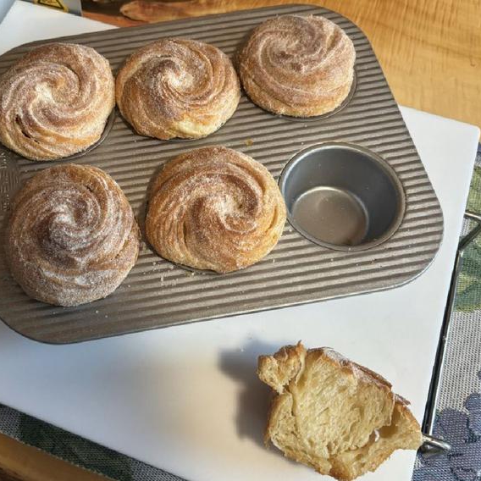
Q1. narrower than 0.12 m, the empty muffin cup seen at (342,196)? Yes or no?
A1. Yes.

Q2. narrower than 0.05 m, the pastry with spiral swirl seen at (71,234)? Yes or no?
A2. No.

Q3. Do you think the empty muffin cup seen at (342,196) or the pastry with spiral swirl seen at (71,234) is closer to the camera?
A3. The pastry with spiral swirl.

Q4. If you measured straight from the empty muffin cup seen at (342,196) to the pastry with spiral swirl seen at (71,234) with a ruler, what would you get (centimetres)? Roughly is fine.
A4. Close to 18 cm.

